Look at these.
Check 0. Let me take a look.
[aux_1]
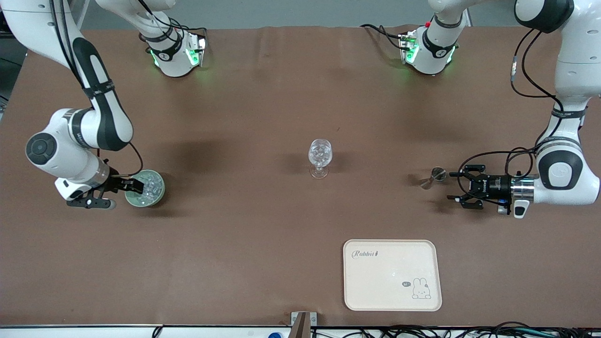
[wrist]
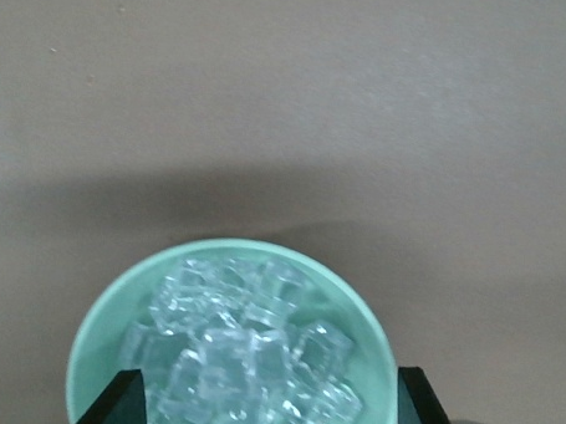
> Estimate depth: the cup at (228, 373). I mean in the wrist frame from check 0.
approx. 0.227 m
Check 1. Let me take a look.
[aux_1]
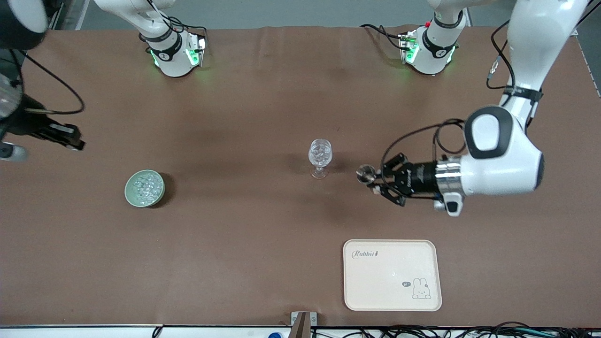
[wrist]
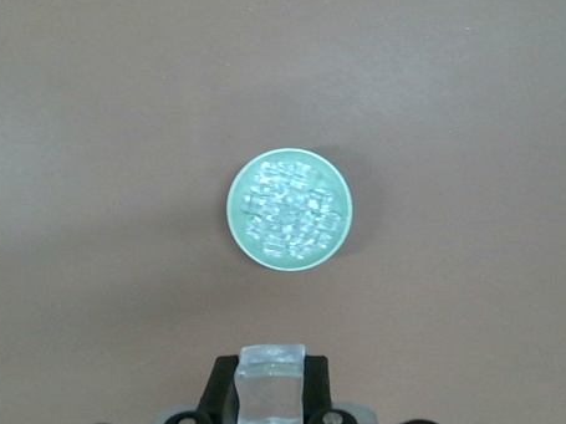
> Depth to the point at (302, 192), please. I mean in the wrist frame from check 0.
approx. 0.235 m
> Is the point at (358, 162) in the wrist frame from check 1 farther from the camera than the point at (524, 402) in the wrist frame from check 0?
yes
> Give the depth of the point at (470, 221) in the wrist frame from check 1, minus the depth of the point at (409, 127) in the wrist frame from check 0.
0.335 m
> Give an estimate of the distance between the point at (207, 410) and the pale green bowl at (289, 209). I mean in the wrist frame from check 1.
approx. 0.432 m
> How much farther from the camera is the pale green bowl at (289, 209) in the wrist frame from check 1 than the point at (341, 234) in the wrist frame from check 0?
0.316 m
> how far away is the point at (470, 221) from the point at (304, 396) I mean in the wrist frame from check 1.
approx. 0.486 m
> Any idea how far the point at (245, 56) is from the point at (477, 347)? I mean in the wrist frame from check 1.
approx. 0.448 m
